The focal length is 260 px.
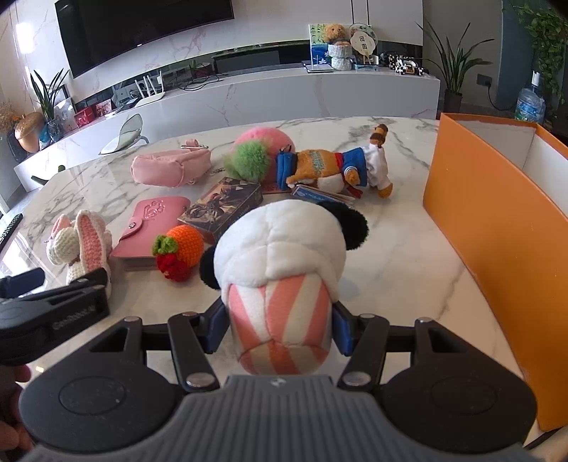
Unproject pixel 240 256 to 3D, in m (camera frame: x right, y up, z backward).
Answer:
(-0.017, -0.007, -0.112)

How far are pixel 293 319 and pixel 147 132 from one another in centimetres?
172.7

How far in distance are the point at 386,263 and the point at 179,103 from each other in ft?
4.977

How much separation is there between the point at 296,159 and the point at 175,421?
260 mm

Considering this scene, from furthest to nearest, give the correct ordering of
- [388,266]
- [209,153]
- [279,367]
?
[209,153] → [388,266] → [279,367]

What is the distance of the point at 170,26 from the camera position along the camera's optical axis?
1.077 meters

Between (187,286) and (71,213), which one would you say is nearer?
(187,286)

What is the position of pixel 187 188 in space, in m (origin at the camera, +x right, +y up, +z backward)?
(-0.134, 0.074, -0.369)

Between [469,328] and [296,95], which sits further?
[296,95]

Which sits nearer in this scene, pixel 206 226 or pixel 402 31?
pixel 206 226

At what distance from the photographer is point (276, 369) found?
0.099 metres

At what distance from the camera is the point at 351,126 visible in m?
0.456

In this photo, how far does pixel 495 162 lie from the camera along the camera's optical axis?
0.152 m

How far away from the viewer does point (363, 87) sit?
1.271 meters

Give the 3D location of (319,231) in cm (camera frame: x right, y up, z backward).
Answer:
(1.7, 0.3, -11.2)

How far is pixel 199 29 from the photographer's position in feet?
3.915

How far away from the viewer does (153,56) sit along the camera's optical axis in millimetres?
1285

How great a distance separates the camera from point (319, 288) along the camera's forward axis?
4.23 inches

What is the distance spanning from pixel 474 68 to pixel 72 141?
3001 mm

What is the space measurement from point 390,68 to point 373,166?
5.143 feet

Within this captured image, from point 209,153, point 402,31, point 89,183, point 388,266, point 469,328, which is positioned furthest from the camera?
point 402,31

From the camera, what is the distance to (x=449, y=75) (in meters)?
1.201

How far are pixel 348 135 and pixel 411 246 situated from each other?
0.263 meters
